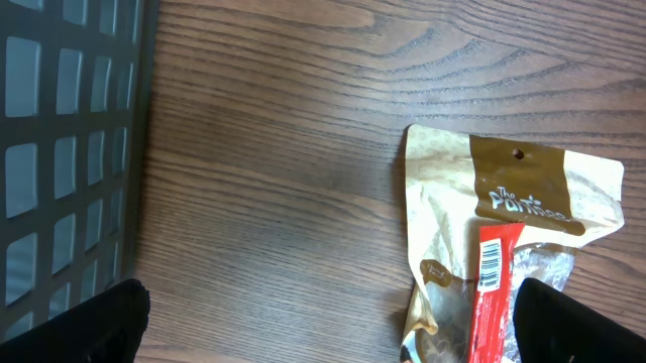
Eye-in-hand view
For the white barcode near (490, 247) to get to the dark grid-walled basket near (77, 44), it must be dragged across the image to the left.
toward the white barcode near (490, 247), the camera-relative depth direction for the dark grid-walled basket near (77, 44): farther
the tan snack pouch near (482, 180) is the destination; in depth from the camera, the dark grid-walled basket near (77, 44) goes farther
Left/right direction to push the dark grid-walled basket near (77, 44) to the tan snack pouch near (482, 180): right.
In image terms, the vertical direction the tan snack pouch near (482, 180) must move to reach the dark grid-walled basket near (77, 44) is up.
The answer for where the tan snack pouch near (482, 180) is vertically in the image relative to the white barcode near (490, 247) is up.
